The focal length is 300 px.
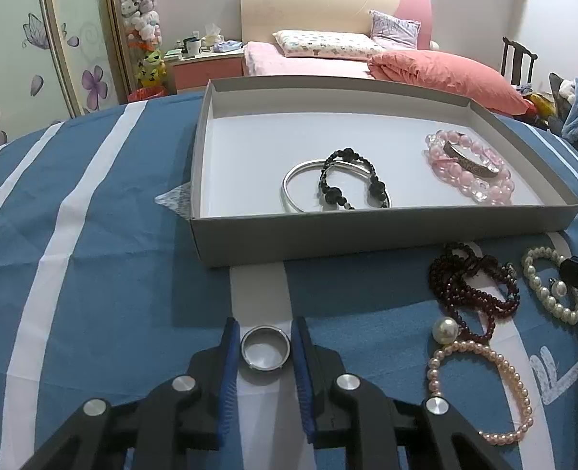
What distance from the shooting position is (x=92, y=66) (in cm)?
120.8

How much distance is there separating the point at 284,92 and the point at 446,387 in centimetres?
28.1

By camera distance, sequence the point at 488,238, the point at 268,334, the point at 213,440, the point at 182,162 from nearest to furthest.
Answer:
the point at 213,440, the point at 268,334, the point at 488,238, the point at 182,162

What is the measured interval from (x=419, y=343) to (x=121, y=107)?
1.284ft

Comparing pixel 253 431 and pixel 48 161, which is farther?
pixel 48 161

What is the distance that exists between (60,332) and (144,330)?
51 mm

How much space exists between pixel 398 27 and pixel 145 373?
239.6cm

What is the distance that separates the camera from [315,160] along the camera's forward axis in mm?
209

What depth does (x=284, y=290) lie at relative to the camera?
140 millimetres

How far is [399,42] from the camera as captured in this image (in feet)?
5.639

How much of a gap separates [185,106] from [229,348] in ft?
0.935

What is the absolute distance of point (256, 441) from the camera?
0.093 m

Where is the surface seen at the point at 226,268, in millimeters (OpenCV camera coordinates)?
(-31, 17, 146)

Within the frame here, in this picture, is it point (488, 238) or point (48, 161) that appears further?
point (48, 161)

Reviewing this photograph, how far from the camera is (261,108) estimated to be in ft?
0.902

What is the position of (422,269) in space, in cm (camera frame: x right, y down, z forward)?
(7.5, 1.8, 15.3)

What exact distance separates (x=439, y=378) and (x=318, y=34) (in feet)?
6.772

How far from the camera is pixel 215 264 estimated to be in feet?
0.472

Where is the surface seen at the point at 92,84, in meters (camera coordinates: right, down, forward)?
(-1.080, -0.882, 1.239)

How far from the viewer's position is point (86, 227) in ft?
0.536

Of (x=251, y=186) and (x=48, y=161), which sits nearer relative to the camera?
(x=251, y=186)

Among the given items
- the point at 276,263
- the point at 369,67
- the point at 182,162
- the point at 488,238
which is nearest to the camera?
the point at 276,263

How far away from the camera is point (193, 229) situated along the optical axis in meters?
0.125
